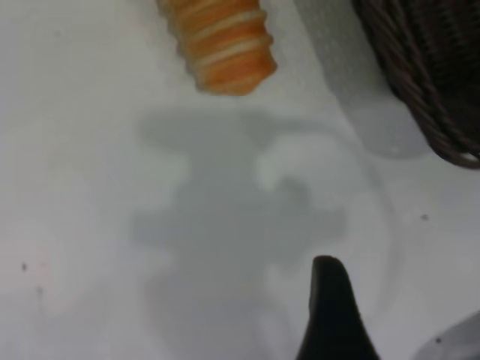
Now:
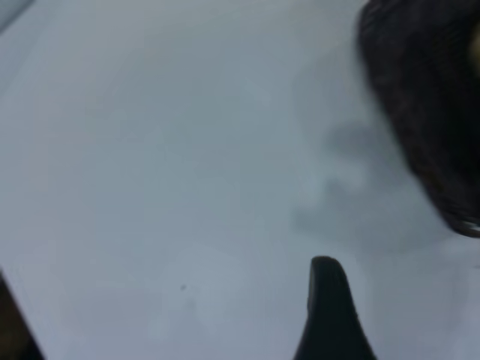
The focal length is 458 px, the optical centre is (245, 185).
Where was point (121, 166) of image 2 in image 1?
out of view
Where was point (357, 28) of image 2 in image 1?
out of view
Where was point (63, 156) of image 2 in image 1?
out of view
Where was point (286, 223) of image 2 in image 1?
[190, 165]
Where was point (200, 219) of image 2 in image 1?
[56, 158]
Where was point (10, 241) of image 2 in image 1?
out of view
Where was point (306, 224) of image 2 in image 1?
[218, 166]
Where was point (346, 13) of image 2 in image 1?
out of view
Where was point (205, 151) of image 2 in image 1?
[64, 53]
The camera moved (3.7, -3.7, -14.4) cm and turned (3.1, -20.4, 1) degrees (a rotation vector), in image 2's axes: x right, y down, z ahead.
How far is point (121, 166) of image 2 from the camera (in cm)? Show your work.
In image 1: out of view, so can't triangulate
Depth ≈ 52.8 cm
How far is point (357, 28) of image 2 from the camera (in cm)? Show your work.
In image 1: out of view, so can't triangulate
Depth ≈ 44.1 cm
